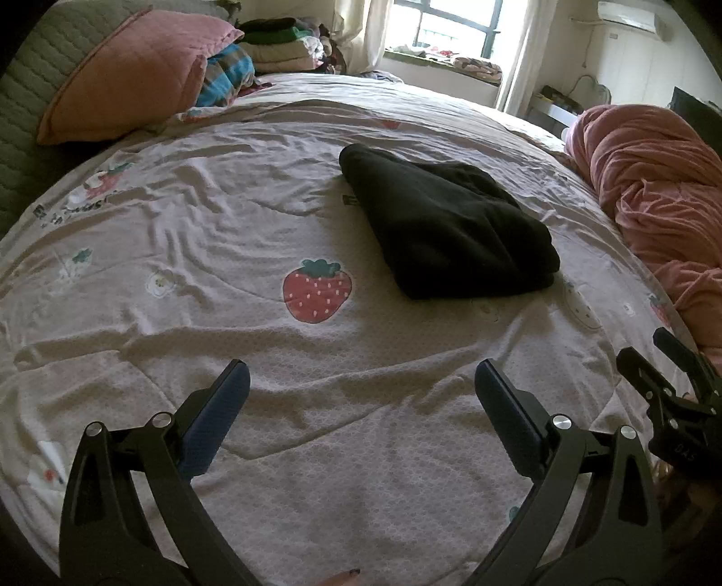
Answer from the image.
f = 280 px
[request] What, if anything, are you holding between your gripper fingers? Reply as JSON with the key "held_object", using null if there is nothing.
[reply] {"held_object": null}
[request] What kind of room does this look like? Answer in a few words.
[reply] A bedroom
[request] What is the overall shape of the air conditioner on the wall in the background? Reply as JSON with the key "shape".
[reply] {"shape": "rectangular"}
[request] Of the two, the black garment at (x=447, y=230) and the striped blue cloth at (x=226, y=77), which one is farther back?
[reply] the striped blue cloth
